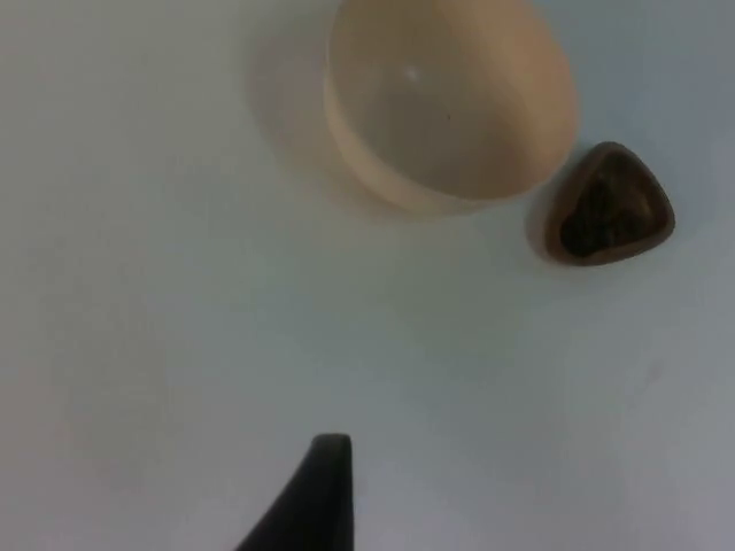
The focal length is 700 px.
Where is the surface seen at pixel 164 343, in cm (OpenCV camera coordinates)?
(-10.2, 2.7, 34.7)

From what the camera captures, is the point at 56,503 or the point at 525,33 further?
the point at 525,33

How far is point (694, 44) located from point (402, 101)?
268mm

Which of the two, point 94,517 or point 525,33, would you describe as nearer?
point 94,517

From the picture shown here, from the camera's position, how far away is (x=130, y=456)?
0.326 meters

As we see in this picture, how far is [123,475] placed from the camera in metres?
0.322

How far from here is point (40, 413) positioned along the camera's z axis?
0.319 meters

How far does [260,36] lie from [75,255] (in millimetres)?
173

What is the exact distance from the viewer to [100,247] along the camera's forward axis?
0.352 meters

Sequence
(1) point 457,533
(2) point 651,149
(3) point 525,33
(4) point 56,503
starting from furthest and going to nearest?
(2) point 651,149 → (3) point 525,33 → (1) point 457,533 → (4) point 56,503

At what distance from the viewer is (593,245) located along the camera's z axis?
0.428m

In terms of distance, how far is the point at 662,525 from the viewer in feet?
1.342

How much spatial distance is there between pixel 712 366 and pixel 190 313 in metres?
0.329

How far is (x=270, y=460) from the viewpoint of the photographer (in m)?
0.346

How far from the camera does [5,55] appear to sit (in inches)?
14.47

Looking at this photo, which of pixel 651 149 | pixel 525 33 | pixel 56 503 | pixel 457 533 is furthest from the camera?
pixel 651 149

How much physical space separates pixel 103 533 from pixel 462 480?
0.583ft

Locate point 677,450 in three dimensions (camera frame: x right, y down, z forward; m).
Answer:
(0.184, 0.098, 0.428)

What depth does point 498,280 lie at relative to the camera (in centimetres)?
42.3

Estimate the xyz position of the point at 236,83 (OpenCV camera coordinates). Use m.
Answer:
(-0.078, -0.118, 0.407)

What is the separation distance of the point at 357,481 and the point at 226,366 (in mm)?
88

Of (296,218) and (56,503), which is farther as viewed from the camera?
(296,218)

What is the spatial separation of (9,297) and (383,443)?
194mm
